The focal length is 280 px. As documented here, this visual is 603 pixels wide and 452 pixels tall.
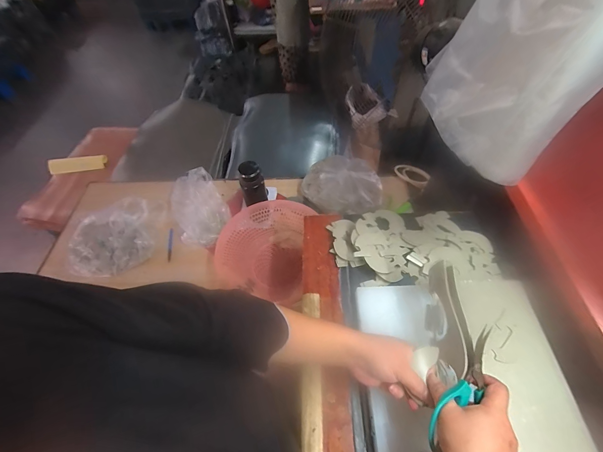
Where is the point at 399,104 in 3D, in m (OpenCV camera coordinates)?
(0.574, -0.712, 1.657)

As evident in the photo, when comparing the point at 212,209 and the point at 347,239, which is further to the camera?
the point at 212,209

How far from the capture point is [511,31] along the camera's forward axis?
12.84 inches

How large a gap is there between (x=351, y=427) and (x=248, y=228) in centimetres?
59.9

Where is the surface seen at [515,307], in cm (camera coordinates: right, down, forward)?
(35.5, 13.6, 47.0)

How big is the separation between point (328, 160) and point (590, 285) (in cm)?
74.7

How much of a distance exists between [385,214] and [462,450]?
44.2 cm

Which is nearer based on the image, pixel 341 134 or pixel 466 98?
pixel 466 98

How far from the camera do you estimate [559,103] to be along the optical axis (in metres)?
0.317

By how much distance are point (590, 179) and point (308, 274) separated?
0.477 metres

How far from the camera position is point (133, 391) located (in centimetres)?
21.2

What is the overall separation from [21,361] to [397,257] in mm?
524

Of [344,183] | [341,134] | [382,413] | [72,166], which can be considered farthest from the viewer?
[72,166]

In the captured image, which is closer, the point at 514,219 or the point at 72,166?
the point at 514,219

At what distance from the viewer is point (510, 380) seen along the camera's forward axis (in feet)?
1.367

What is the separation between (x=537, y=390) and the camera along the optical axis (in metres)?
0.405

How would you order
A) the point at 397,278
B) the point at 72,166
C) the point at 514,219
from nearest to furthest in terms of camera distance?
the point at 397,278
the point at 514,219
the point at 72,166

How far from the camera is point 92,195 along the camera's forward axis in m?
1.097

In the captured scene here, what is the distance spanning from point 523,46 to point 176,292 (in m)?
0.498

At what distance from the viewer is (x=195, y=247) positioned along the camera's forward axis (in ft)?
3.009

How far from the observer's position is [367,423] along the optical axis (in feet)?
1.373

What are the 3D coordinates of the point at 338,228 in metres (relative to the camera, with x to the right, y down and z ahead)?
(0.080, 0.006, 0.616)

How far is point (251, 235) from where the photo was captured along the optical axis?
35.33 inches
